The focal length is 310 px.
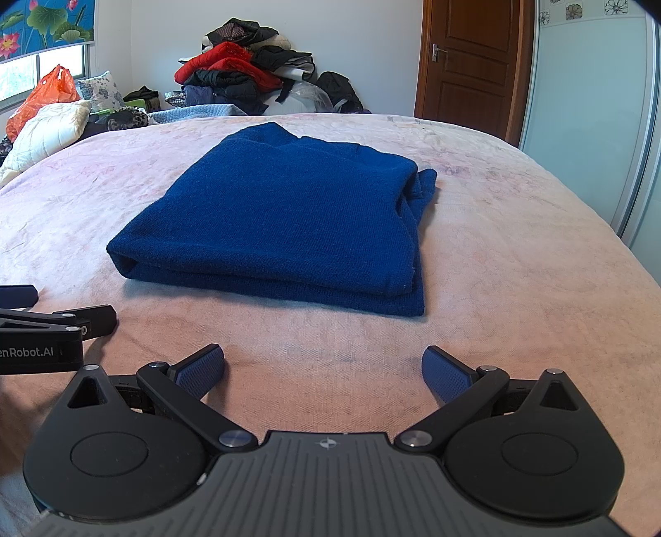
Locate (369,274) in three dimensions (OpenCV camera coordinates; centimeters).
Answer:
(2.4, 0.0, 17.0)

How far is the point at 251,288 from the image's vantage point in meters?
0.183

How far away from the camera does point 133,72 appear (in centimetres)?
212.1

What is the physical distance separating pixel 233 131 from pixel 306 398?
0.605 metres

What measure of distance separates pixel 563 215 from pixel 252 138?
39.9 centimetres

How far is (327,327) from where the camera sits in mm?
167

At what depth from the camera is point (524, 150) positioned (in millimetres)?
1121

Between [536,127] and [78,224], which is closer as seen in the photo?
[78,224]

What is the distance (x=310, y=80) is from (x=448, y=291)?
246.1 centimetres

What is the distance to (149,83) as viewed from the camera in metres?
2.216

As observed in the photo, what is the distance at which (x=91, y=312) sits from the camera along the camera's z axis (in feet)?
0.452

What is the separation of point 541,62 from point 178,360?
5.079 feet

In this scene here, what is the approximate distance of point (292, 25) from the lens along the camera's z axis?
1.856 metres

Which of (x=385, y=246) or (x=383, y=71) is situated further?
(x=383, y=71)

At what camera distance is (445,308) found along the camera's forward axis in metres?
0.179

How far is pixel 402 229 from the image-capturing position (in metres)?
0.193

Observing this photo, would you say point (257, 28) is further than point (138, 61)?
No

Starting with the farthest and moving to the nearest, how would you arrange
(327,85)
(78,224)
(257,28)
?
(327,85) > (257,28) > (78,224)

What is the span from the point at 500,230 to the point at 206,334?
263 mm

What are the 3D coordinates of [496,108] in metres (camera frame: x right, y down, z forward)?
(1.424, -1.392, 2.001)

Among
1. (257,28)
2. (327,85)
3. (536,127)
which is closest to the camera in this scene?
(536,127)

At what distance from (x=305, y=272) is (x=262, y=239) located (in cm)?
3.8

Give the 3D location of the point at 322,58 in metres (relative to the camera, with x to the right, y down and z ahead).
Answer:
(-0.030, -1.730, 2.024)
